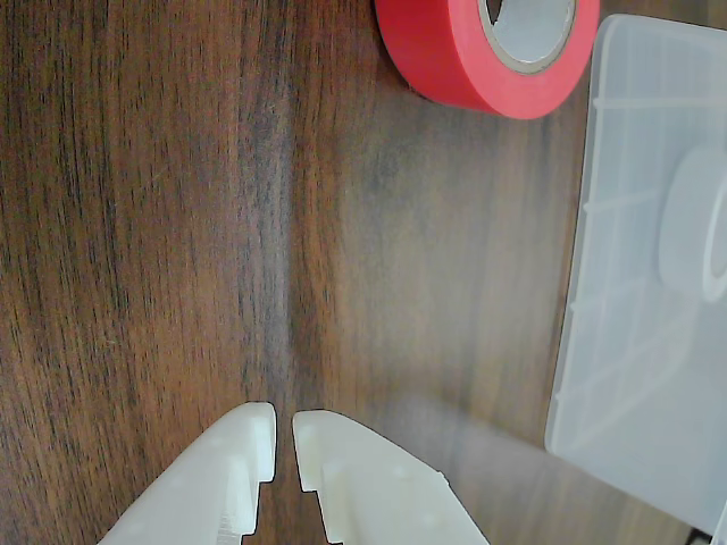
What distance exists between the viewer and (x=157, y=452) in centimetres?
12.7

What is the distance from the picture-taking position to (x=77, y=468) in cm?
11.4

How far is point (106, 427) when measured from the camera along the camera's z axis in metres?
0.116

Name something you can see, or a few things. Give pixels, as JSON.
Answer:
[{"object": "box wall", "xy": [619, 342]}, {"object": "tape", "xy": [693, 233]}]

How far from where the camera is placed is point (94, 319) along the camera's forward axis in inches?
4.18
